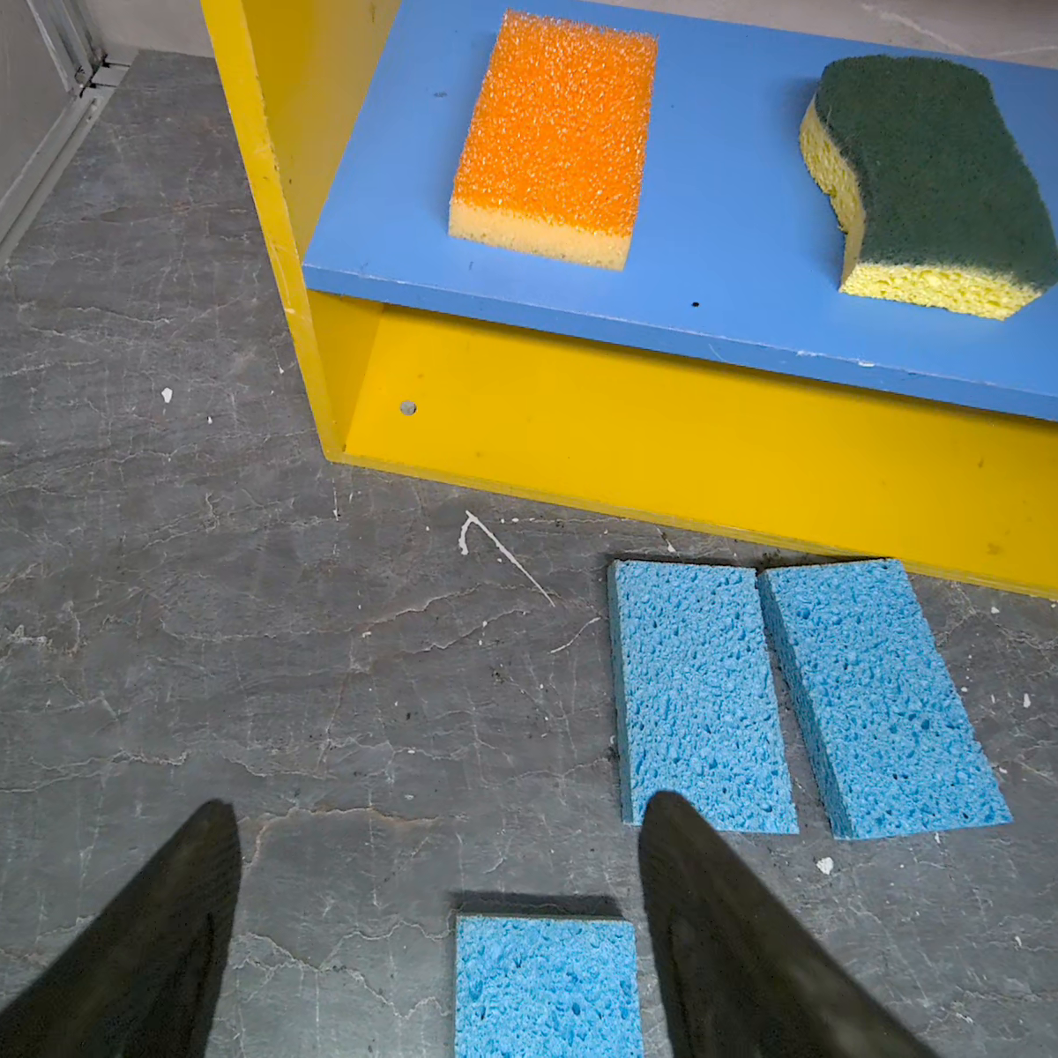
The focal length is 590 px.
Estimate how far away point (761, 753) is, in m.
0.279
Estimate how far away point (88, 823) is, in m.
0.273
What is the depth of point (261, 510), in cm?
34.1
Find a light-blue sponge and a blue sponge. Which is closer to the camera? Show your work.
Light-blue sponge: at (545, 975), depth: about 24.2 cm
Blue sponge: at (897, 758), depth: about 27.8 cm
Compare the depths: 24.2 < 27.8
Closer: light-blue sponge
